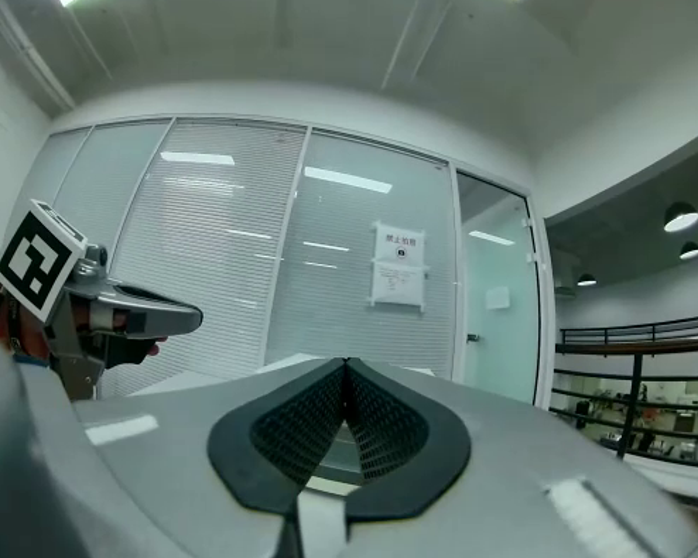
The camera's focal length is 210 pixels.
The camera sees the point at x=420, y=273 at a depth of one hundred twenty centimetres.
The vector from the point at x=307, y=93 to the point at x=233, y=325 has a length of one hundred seventy centimetres.
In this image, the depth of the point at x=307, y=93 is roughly one hundred twenty-six centimetres.
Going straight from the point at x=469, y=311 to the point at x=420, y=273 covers forty-six centimetres.
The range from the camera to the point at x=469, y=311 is one hundred twenty-nine centimetres.
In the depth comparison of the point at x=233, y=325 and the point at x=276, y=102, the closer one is the point at x=233, y=325.
